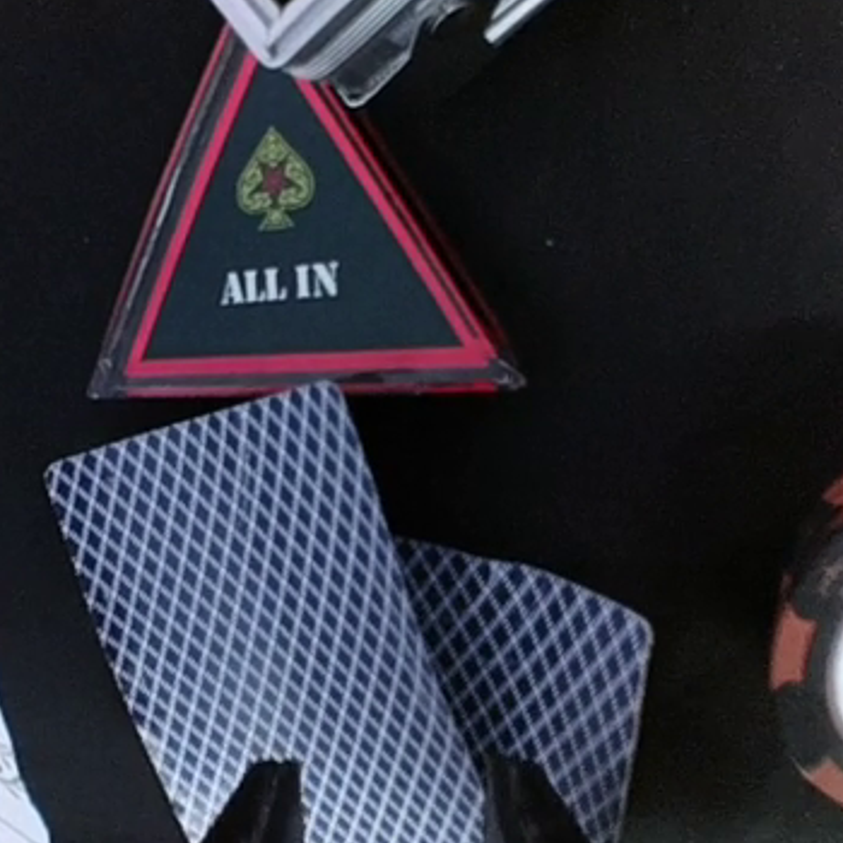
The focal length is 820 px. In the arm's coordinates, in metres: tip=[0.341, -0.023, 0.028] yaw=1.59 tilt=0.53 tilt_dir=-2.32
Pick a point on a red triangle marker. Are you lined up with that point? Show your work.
Red triangle marker: at (287, 268)
Going straight down, the gripper lands at: (440, 733)
Offset right in the image ≈ -0.023 m
Offset up in the image ≈ 0.065 m
Image right, in the arm's axes = (cos(yaw), sin(yaw)) = (cos(1.59), sin(1.59)) = (-0.019, 1.000)
Image up, in the arm's axes = (-sin(yaw), cos(yaw)) = (-1.000, -0.019)
Move = offset right * image right + offset up * image up = -0.023 * (-0.019, 1.000) + 0.065 * (-1.000, -0.019) = (-0.065, -0.024) m
Target = tip + move = (0.341, -0.023) + (-0.065, -0.024) = (0.276, -0.047) m
Distance to move = sqrt((-0.065)^2 + (-0.024)^2) = 0.069 m
Lined up (within 0.02 m)? 0.069 >= 0.02, so no
